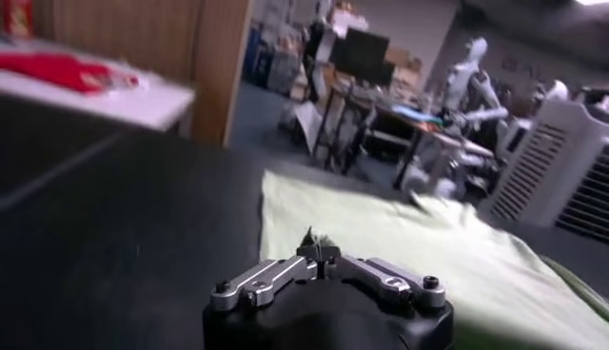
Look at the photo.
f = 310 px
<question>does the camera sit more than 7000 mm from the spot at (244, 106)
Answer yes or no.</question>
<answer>No</answer>
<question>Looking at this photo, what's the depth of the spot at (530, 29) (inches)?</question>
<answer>Around 259.8 in</answer>
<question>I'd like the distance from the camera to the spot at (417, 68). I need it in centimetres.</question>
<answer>Around 685.3 cm</answer>
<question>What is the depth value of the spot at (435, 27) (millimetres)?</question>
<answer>Around 7151 mm</answer>
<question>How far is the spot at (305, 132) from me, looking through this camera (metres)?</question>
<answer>Around 3.299 m</answer>
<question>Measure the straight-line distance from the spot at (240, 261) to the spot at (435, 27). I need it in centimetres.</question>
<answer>Around 825.2 cm</answer>
